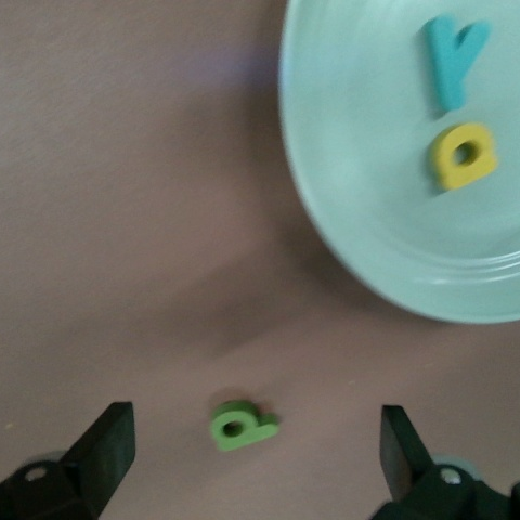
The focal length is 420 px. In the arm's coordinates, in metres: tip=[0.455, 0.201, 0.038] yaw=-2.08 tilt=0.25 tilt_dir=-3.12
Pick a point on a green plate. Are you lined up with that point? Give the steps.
Green plate: at (373, 217)
Spot straight below the gripper: (253, 352)
Gap right in the image ≈ 0.053 m
Gap up in the image ≈ 0.069 m
Image right, in the arm's axes = (cos(yaw), sin(yaw)) = (cos(-2.08), sin(-2.08)) = (-0.487, -0.873)
Image up, in the arm's axes = (-sin(yaw), cos(yaw)) = (0.873, -0.487)
Move = gap right · image right + gap up · image up = 0.053 · (-0.487, -0.873) + 0.069 · (0.873, -0.487) = (0.034, -0.080) m
Target = tip + move = (0.455, 0.201) + (0.034, -0.080) = (0.489, 0.121) m
Distance to move = √(0.034² + (-0.080)²) = 0.087 m
Lined up (within 0.02 m)? 0.087 ≥ 0.02, so no
